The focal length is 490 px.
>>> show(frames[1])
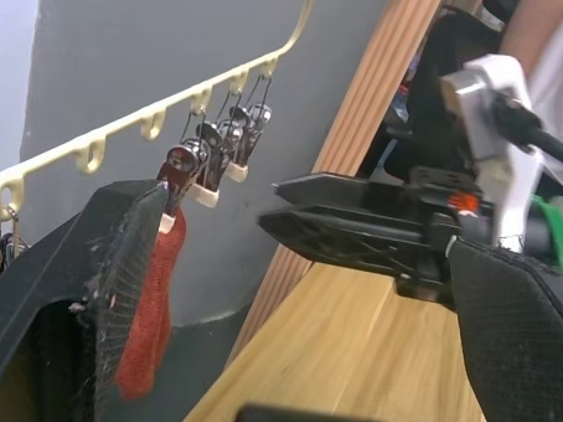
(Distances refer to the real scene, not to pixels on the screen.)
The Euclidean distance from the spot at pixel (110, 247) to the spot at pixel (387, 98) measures 19.1 inches.
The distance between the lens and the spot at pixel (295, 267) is 24.8 inches.
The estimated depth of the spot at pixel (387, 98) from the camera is 20.5 inches.
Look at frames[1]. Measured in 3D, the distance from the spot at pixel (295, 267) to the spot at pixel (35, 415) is 22.3 inches.
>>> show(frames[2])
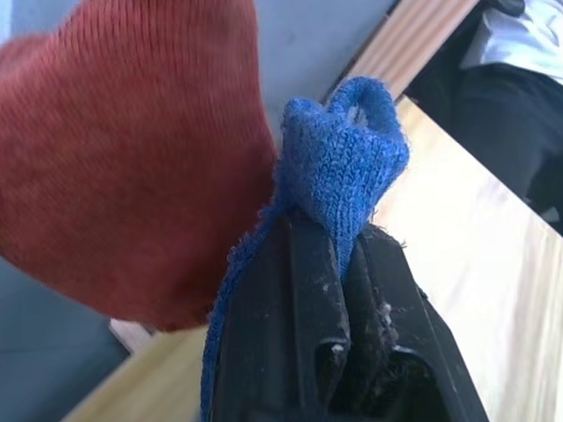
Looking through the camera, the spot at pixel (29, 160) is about 3.6 inches away.
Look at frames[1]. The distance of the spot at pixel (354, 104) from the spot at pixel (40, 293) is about 19.5 inches.
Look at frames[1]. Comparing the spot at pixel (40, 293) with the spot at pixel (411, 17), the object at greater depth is the spot at pixel (411, 17).
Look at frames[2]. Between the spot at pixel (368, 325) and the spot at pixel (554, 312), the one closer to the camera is the spot at pixel (368, 325).
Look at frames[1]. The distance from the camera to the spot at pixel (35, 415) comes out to 2.6 inches.
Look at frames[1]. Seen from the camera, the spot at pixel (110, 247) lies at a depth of 2.8 inches.
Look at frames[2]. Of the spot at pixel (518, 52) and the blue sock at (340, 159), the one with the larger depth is the spot at pixel (518, 52).
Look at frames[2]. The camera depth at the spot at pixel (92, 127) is 3.6 inches.
